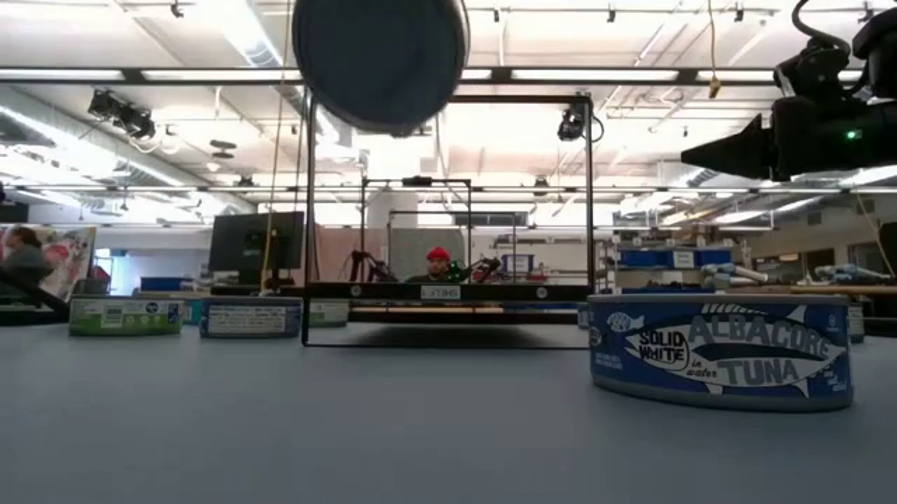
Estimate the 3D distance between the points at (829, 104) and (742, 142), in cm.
6.9
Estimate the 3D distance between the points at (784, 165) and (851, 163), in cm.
9.8
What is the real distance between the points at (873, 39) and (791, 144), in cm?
15.6
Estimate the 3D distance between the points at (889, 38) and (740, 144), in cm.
13.7
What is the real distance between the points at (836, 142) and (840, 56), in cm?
7.1
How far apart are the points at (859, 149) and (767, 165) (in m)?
0.07
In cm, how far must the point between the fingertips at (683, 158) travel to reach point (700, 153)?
2.0
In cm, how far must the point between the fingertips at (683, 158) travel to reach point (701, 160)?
2.1
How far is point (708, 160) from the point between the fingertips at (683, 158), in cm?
2.7
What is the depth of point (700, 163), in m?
0.47
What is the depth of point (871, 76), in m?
0.42
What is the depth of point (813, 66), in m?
0.40
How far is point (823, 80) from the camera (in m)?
0.39
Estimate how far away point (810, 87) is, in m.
0.40
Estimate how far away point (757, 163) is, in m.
0.43
